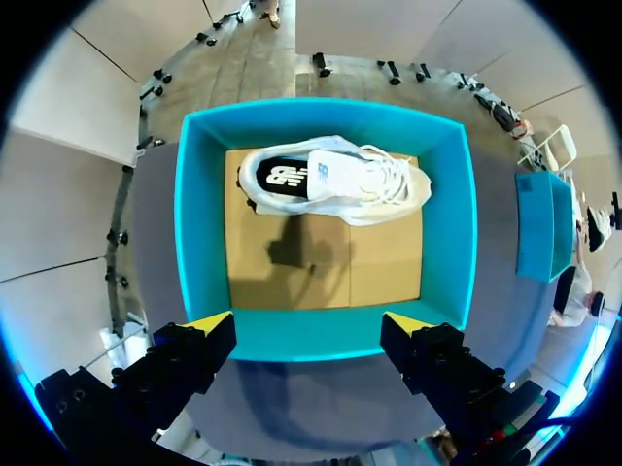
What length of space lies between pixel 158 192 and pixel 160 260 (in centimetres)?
13.6

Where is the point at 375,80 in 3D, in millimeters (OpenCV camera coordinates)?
(468, -1115, 1081)

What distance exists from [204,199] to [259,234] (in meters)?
0.112

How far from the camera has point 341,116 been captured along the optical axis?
22.2cm

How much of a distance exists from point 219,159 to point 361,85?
50.93 inches

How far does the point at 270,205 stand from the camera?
247mm

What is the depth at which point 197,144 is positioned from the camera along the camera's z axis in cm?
21.8

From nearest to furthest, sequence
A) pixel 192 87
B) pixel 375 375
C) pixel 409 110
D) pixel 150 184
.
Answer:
1. pixel 409 110
2. pixel 150 184
3. pixel 375 375
4. pixel 192 87

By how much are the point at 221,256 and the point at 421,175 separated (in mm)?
344

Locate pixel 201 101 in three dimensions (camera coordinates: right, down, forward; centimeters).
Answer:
(-74.9, -94.8, 105.1)

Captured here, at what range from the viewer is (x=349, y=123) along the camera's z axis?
0.238 m

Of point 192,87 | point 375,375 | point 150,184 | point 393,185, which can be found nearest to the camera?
point 393,185

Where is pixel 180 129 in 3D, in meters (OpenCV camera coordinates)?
(-0.884, -0.741, 1.060)

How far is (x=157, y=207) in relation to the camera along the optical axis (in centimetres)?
32.5

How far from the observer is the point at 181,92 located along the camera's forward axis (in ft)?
3.404

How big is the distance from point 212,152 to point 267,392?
0.488m

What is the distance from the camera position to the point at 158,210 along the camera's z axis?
1.066 feet

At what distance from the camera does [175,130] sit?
106.0 centimetres

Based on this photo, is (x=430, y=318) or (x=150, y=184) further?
(x=150, y=184)

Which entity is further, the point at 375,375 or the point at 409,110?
the point at 375,375

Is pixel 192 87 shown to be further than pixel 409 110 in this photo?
Yes

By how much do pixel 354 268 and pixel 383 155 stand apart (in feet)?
0.629

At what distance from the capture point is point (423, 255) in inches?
13.63
